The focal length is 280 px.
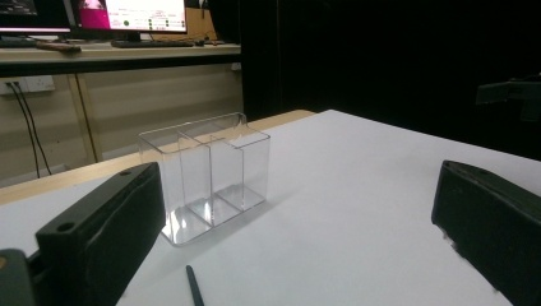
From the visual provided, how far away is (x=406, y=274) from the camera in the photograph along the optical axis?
0.252 meters

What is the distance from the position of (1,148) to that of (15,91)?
0.240m

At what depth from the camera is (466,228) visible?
75mm

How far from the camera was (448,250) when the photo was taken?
0.283 meters

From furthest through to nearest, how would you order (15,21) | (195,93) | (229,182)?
(195,93) → (15,21) → (229,182)

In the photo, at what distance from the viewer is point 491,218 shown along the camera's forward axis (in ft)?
0.223

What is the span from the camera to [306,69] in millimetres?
1539

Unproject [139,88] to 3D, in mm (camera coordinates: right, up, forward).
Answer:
(-706, 347, 1482)

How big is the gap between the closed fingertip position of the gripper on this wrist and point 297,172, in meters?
0.312

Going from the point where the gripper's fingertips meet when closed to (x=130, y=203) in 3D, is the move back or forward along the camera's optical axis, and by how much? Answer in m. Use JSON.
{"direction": "back", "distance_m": 0.045}

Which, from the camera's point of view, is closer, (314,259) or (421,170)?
(314,259)

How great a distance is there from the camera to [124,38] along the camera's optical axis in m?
1.683

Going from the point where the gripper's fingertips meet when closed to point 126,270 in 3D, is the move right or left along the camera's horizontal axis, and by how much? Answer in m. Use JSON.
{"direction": "left", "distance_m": 0.044}

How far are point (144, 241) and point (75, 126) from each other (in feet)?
4.975

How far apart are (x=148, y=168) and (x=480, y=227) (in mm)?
91

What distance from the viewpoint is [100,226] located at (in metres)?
0.058

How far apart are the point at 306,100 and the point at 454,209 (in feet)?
5.104

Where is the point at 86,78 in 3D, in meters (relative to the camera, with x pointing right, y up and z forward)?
(-0.858, 0.347, 1.275)

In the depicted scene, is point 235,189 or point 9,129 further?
point 9,129

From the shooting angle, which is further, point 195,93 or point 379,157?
point 195,93

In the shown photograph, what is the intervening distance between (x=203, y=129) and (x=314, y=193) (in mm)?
168

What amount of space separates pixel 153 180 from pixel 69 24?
177.1 cm

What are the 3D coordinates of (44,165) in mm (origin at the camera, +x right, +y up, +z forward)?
(-1015, -54, 1227)

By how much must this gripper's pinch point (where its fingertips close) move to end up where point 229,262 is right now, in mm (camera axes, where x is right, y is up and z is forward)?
(-49, -94, 144)

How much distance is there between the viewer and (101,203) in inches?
2.41

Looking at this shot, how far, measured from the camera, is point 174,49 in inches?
61.84

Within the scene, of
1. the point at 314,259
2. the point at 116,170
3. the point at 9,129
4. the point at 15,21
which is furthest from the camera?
the point at 15,21
